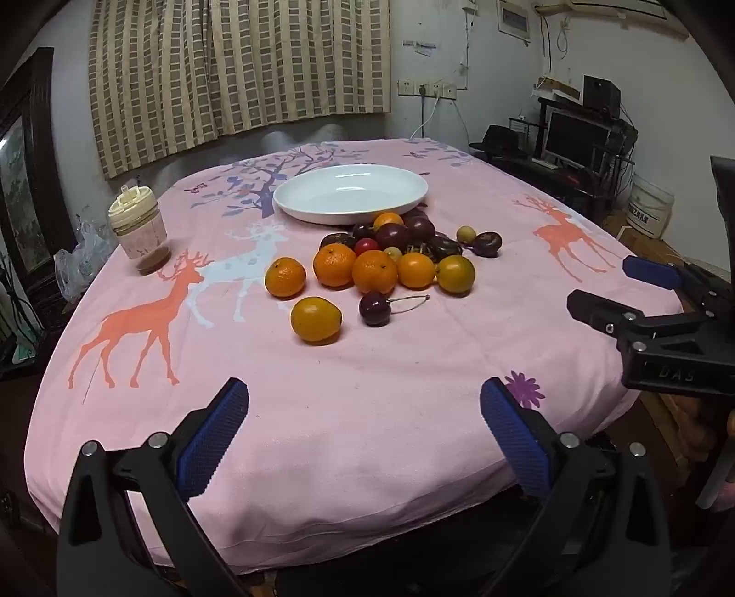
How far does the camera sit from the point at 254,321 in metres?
0.255

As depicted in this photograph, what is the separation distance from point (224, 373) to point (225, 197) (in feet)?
1.568

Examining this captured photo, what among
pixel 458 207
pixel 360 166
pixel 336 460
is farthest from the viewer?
pixel 360 166

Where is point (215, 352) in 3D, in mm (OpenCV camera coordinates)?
(-132, 45, 226)

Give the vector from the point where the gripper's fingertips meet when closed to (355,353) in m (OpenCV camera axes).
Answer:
(-0.006, 0.005, 0.089)

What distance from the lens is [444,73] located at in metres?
1.079

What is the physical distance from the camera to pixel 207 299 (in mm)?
282

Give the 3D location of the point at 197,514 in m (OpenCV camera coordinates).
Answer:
(-0.102, 0.130, 0.114)

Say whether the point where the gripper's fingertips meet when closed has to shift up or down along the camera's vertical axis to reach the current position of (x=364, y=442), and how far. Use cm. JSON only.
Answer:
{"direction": "down", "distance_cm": 4.9}

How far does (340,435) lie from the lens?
0.159 m

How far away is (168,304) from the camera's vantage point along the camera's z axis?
27.6 cm

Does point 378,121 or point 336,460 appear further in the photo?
point 378,121

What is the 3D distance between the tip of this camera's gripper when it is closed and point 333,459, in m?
0.062

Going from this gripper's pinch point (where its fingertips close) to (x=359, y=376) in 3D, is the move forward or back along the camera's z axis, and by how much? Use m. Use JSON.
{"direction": "forward", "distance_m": 0.063}

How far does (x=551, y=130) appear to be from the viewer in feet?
3.790

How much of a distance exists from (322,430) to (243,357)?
3.98 inches

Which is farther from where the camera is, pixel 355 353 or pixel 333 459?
pixel 355 353

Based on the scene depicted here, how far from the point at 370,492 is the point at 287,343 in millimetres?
141

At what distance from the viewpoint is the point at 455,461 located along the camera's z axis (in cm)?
14.2

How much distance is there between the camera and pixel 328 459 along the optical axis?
14.7 cm

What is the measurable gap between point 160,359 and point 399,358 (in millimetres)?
224

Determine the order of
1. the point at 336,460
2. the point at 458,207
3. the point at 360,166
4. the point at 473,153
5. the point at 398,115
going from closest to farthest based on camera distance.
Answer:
the point at 336,460, the point at 458,207, the point at 360,166, the point at 398,115, the point at 473,153

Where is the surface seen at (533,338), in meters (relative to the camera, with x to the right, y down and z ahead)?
(0.145, 0.031, 0.208)

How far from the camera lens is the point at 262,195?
51.5 cm

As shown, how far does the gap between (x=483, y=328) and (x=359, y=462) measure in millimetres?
150

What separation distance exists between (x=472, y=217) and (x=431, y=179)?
195 millimetres

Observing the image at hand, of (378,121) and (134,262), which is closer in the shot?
(134,262)
